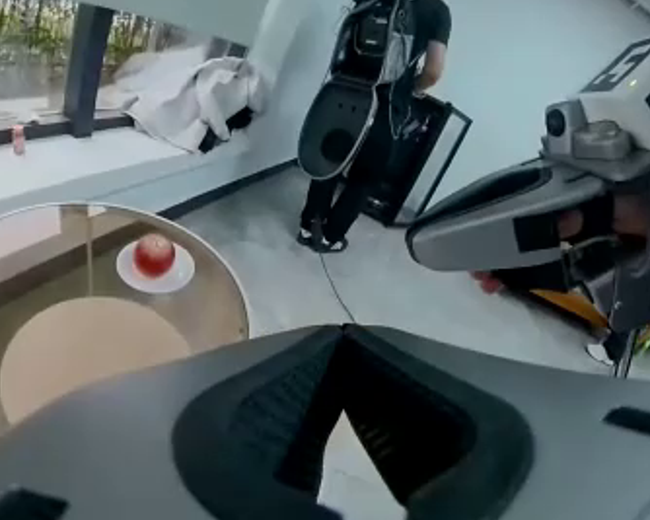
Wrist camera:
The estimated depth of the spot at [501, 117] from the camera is 2.19 m.
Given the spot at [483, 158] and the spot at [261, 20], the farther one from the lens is the spot at [483, 158].
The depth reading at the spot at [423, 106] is 1.96 m.
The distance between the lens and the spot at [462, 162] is 2.48 m.
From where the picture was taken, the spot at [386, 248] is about 2.17 m away.
